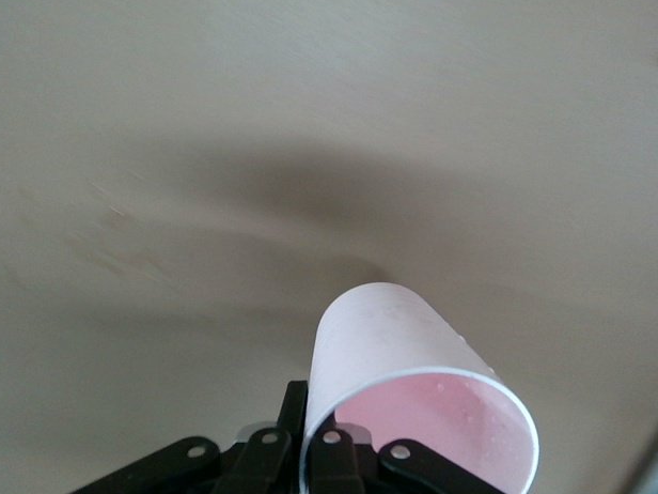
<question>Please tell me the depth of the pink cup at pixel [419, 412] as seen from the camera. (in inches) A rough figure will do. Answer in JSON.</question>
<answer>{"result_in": 7}</answer>
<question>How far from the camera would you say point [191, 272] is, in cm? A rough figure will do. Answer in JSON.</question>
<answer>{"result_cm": 25}</answer>
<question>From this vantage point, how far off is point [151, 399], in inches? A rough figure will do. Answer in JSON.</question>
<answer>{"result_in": 11}</answer>
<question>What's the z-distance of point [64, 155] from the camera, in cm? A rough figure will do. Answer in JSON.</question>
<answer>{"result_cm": 23}</answer>
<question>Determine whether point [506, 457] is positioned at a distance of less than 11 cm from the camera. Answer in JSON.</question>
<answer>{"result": false}</answer>
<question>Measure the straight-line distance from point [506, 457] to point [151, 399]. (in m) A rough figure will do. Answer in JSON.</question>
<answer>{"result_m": 0.24}</answer>
